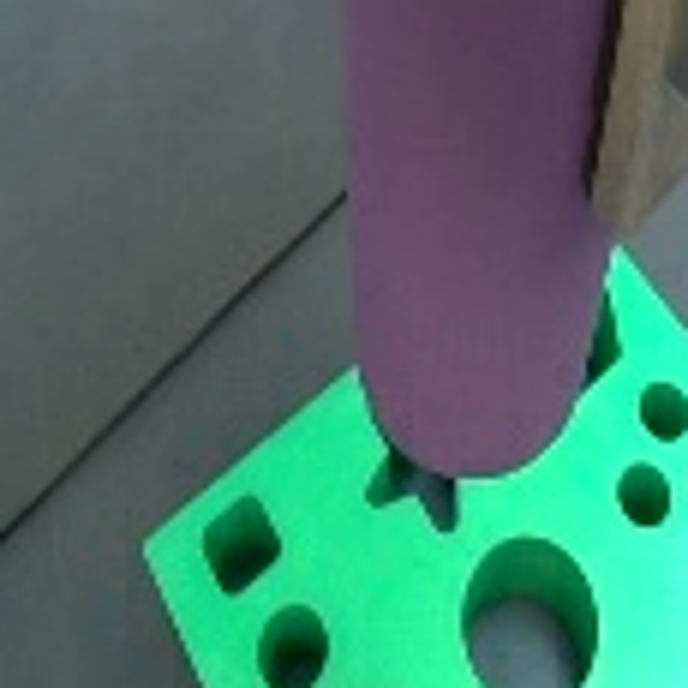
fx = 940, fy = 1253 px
- Find the depth of the tall matte purple cylinder at pixel x=499, y=86. (in millimeters) Return JSON.
- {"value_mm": 116}
- Find the depth of pixel x=230, y=643. (in millimeters) Return JSON.
- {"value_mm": 378}
- Find the depth of pixel x=86, y=176. (in millimeters) Return JSON.
- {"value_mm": 451}
- Find the depth of pixel x=92, y=433. (in millimeters) Return JSON.
- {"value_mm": 467}
- Find the depth of pixel x=32, y=595. (in millimeters) Return JSON.
- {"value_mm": 447}
- Find the depth of pixel x=493, y=571. (in millimeters) Return JSON.
- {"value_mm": 398}
